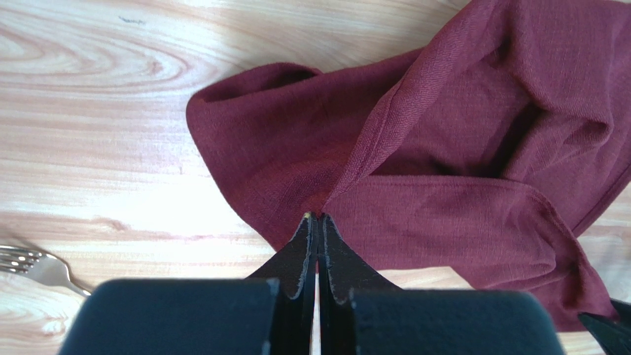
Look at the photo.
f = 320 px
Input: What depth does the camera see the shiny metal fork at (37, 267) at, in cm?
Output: about 22.5 centimeters
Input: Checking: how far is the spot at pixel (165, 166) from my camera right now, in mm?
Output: about 221 millimeters
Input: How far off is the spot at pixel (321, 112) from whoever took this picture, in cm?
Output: about 22.2 centimeters
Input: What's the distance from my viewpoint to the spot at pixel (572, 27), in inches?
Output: about 9.3 inches
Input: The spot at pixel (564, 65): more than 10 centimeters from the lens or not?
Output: yes
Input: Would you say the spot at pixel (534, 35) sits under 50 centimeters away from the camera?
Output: yes
